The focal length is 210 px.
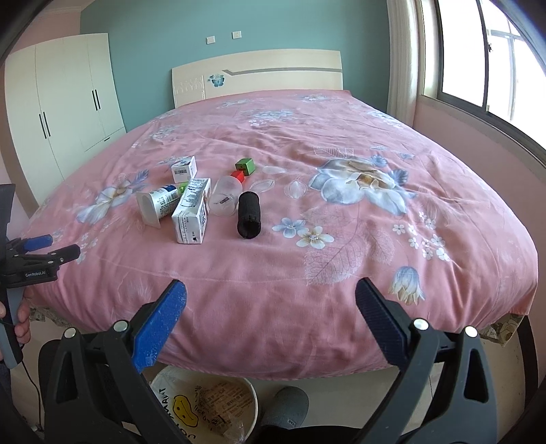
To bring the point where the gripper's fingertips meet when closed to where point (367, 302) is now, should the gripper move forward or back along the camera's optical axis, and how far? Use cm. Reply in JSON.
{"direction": "back", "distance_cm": 3.5}

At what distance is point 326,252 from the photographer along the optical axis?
0.821 feet

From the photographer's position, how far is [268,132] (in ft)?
2.134

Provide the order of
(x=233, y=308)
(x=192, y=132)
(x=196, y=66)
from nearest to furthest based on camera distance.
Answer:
(x=233, y=308)
(x=192, y=132)
(x=196, y=66)

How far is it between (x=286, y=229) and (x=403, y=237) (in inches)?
6.90

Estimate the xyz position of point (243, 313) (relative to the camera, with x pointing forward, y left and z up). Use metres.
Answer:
(0.217, 0.030, -0.099)

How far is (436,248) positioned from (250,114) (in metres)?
0.997

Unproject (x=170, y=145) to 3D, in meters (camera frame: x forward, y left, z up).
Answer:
(0.672, 0.371, 0.290)

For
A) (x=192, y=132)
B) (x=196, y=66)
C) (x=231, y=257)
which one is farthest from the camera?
(x=196, y=66)

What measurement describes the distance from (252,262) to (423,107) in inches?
78.75

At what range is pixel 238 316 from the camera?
21.7 centimetres

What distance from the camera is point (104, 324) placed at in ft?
0.748

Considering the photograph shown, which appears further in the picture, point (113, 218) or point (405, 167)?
point (405, 167)

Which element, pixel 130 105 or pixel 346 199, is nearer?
pixel 346 199

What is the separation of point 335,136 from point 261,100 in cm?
102.7

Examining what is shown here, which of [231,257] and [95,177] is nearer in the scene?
[231,257]

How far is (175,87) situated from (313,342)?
2473mm

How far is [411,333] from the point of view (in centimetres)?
6.0

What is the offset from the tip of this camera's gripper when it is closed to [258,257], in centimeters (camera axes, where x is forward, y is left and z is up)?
(12.5, 1.6, -0.4)

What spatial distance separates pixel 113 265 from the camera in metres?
0.254

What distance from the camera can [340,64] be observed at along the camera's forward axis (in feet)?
5.165

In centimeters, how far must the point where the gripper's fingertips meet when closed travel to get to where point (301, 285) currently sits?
10.7

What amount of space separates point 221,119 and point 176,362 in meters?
1.043

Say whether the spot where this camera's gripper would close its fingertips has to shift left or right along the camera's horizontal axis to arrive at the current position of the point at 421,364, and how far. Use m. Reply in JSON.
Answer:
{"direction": "right", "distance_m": 0.047}

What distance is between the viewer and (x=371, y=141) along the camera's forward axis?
54.4 centimetres

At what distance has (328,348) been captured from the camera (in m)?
0.201

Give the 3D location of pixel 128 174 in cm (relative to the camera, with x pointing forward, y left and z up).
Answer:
(52.8, 44.3, 15.5)
